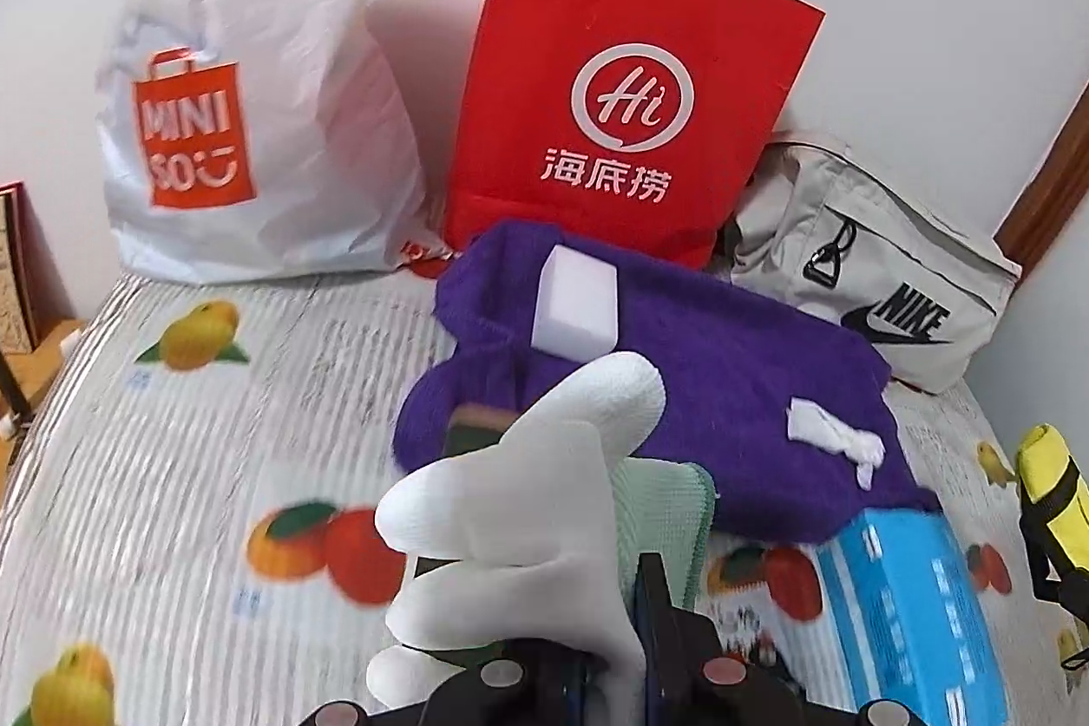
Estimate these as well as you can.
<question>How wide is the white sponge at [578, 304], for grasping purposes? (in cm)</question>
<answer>5.5 cm</answer>
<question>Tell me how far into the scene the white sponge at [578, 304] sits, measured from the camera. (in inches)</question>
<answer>13.3 in</answer>
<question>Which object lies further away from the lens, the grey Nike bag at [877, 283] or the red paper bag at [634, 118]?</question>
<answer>the grey Nike bag</answer>
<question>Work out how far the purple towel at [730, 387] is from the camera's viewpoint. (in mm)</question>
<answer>390 mm</answer>
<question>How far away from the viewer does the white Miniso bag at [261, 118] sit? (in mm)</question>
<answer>199 mm</answer>
